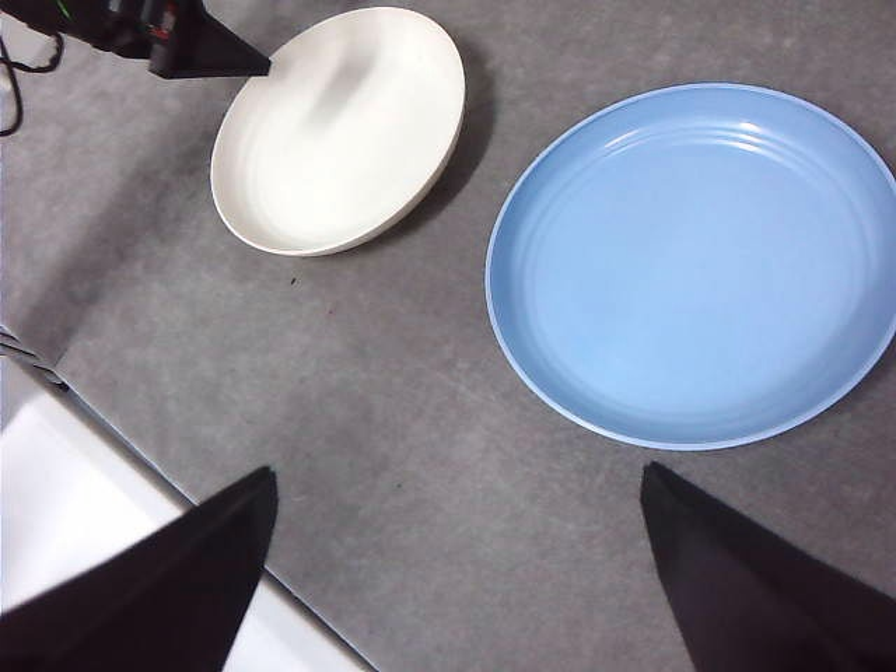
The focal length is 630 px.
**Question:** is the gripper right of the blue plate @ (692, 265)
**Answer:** Nope.

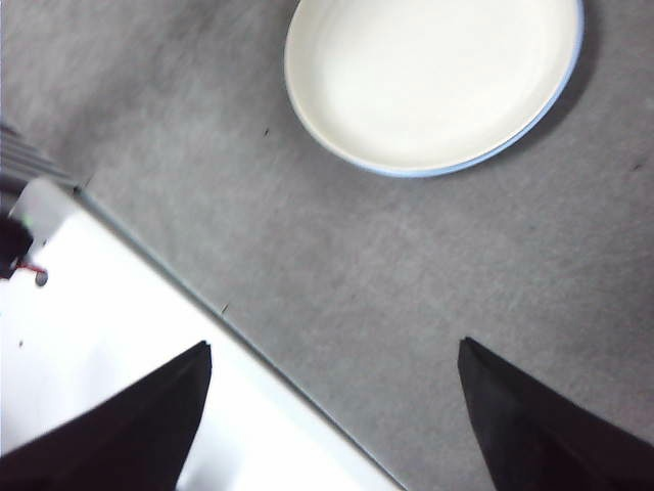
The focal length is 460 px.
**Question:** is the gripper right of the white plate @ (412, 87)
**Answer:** Nope.

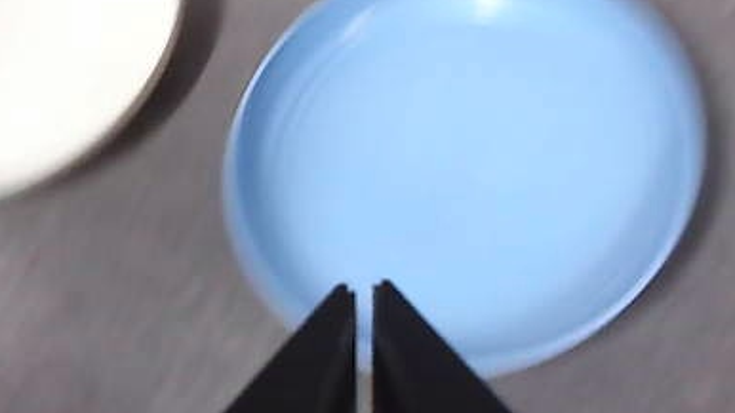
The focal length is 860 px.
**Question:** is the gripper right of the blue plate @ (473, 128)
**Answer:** Nope.

